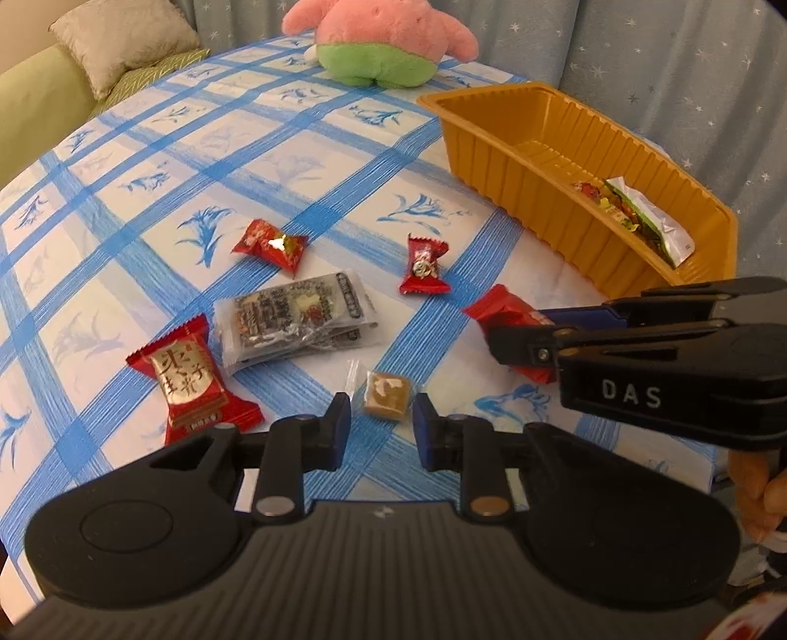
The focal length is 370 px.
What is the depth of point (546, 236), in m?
0.256
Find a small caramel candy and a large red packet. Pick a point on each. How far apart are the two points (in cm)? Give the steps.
Small caramel candy: at (386, 399), depth ≈ 17.4 cm
Large red packet: at (178, 358), depth ≈ 15.8 cm
Gap in the image plane ≈ 10.3 cm
Depth gap = 17.4 − 15.8 = 1.6 cm
Total distance = √(gap in the image plane² + depth gap²) = √(10.3² + 1.6²) = 10.4 cm
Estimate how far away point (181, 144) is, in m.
0.324
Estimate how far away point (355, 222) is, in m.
0.264
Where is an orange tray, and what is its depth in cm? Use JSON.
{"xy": [566, 149], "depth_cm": 35.0}
